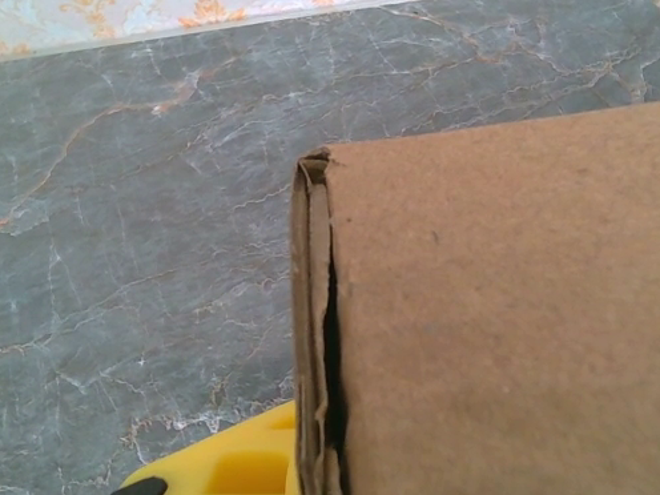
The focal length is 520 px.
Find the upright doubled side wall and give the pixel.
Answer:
(312, 350)

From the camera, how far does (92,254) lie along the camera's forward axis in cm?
24.5

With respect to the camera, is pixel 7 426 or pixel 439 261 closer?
pixel 439 261

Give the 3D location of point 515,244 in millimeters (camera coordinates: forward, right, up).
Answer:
(67, 24, 0)

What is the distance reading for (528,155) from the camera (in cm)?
7.7

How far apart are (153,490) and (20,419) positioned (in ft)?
0.620

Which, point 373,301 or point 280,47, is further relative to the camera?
point 280,47

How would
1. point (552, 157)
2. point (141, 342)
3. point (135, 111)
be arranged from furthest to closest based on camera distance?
point (135, 111)
point (141, 342)
point (552, 157)

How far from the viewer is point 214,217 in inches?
9.70

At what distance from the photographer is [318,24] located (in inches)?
11.58

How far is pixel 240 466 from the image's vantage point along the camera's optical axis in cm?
7.2

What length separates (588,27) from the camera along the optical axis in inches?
10.71

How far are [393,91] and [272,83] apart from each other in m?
0.065

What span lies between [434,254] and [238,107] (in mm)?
229

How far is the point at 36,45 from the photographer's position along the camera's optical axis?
0.318 metres

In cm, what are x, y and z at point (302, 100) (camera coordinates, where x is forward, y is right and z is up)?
(27.1, -1.4, 7.7)

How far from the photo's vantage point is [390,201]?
7.2cm

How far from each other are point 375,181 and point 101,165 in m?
0.230
